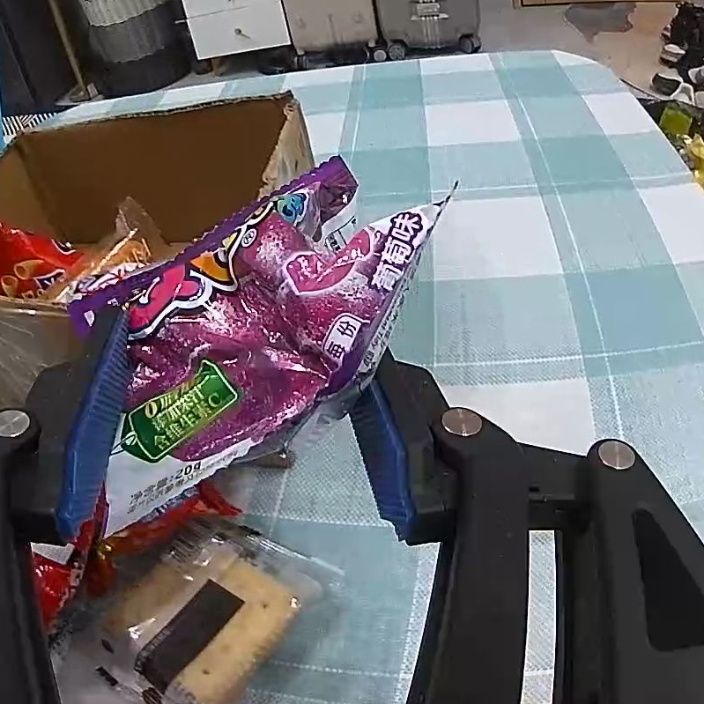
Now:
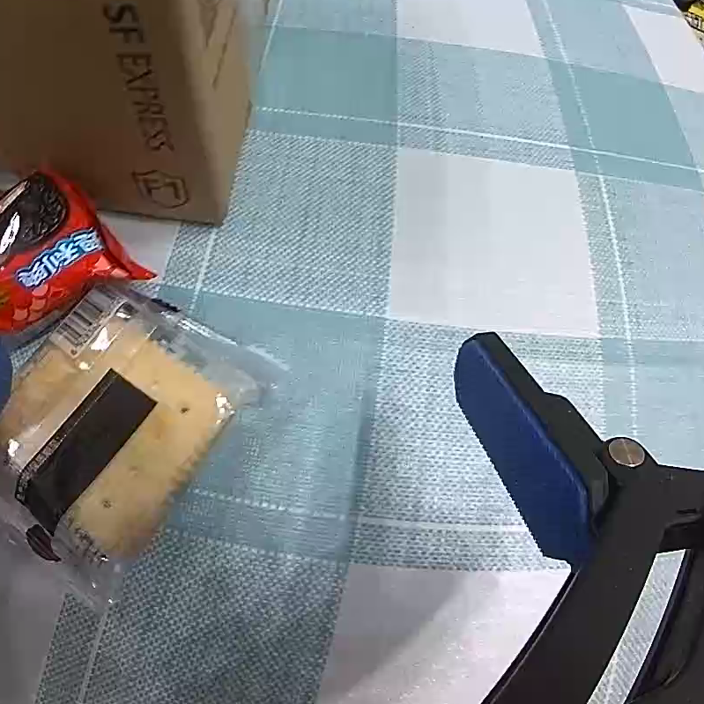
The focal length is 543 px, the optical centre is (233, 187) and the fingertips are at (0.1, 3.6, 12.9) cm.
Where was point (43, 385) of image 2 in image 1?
[156, 591]
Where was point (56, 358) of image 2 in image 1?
[166, 571]
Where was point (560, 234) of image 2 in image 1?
[571, 437]
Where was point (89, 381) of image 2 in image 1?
[192, 588]
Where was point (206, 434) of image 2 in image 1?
[281, 622]
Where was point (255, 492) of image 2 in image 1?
[320, 661]
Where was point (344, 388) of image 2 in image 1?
[389, 583]
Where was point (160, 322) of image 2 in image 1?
[246, 543]
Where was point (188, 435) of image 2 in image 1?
[267, 623]
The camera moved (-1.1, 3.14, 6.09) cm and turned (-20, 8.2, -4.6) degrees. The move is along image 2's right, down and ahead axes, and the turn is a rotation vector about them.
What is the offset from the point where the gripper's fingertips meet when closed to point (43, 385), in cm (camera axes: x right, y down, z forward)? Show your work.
Same point in image 1: (156, 591)
Lens distortion: too large to triangulate
Depth ≈ 15.8 cm
Right of the camera ≈ -6.1 cm
Down from the camera ≈ 6.3 cm
Offset = (right, down, depth) - fingertips = (-6.1, 6.3, 15.8) - (0.1, 3.6, 12.9) = (-6.2, 2.7, 2.9) cm
If I closed now, would that point be between the fingertips? no
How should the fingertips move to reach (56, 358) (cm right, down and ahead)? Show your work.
Same point in image 1: (166, 571)
Lens distortion: too large to triangulate
Depth ≈ 16.4 cm
Right of the camera ≈ -5.7 cm
Down from the camera ≈ 5.5 cm
Offset = (right, down, depth) - fingertips = (-5.7, 5.5, 16.4) - (0.1, 3.6, 12.9) = (-5.8, 1.9, 3.5) cm
If I closed now, would that point be between the fingertips? no
